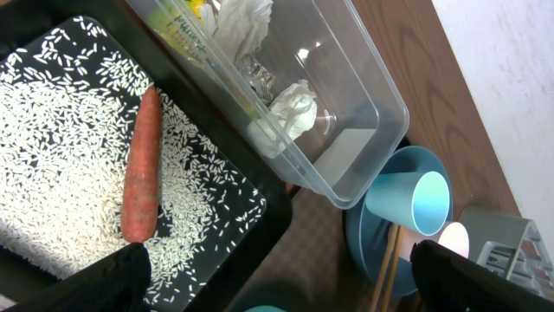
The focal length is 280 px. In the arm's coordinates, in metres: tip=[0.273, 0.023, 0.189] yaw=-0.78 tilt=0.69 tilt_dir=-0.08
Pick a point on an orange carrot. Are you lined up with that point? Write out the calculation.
Orange carrot: pixel (141, 198)
Going straight down, the gripper lands at: (165, 186)
Error right in the picture ≈ -0.023 m
Error up in the picture ≈ -0.006 m
Picture right, in the arm's axes = (cos(yaw), sin(yaw)) = (cos(-0.78), sin(-0.78)) = (0.711, -0.703)
Picture up, in the arm's axes = (-sin(yaw), cos(yaw)) = (0.703, 0.711)
Move = error right × picture right + error up × picture up = -0.023 × (0.711, -0.703) + (-0.006) × (0.703, 0.711) = (-0.021, 0.012) m
Goal = tip + move = (0.273, 0.023) + (-0.021, 0.012) = (0.252, 0.035) m
Distance to move = √((-0.021)² + 0.012²) = 0.024 m
Lined up (within 0.02 m)? 0.024 ≥ 0.02, so no
